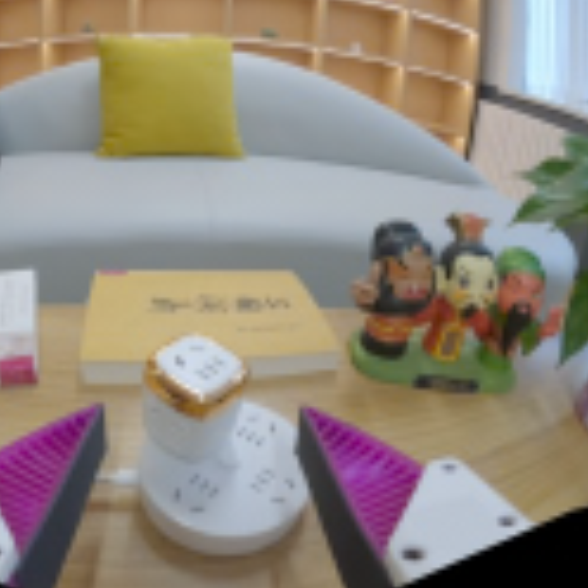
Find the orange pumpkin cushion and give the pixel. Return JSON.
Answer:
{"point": null}
Find the grey sofa. Give the pixel, then the depth in millimeters. Return JSON.
Answer:
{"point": [149, 201], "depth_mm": 741}
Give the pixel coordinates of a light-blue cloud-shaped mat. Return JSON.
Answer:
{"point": null}
Check which of the spot at 486,187 and the spot at 177,2 is farther from the camera. Return JSON.
Answer:
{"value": "spot at 177,2"}
Can you see a yellow cushion? Return JSON.
Answer:
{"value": true}
